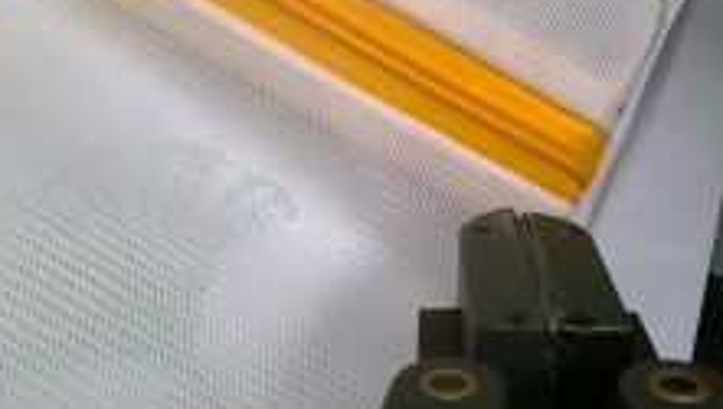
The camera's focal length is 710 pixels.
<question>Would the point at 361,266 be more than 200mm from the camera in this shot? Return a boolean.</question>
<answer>false</answer>
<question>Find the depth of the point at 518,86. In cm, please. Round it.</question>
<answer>13</answer>
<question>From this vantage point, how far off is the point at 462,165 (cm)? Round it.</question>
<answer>12</answer>
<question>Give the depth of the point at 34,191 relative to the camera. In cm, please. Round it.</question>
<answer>10</answer>
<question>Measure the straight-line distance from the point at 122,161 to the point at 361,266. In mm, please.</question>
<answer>36</answer>
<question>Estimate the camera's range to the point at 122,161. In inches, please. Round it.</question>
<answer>4</answer>
